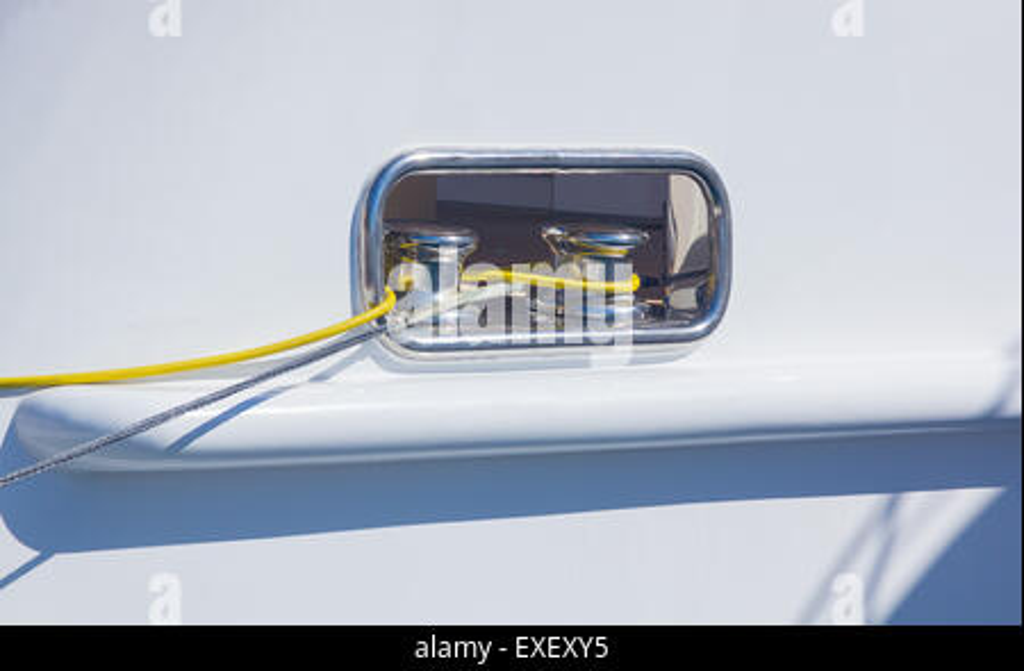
Question: distance camera the chrome frame
(Unit: metres)
Answer: 2.08 m

Question: How much distance separates the camera from point (897, 492)? (Unit: metres)
Answer: 2.25 m

Question: Estimate how far the chrome frame at (540, 162) lies from point (765, 55) in the physical scene. (Unit: metres)
Answer: 0.31 m

Question: Please report the distance between the lens and point (567, 394). (Unit: metres)
Answer: 2.07 m

Question: i need the depth for point (5, 203)
(Unit: metres)
Answer: 2.00 m

Question: Distance of point (765, 55) from the lens? (Unit: metres)
Answer: 2.14 m

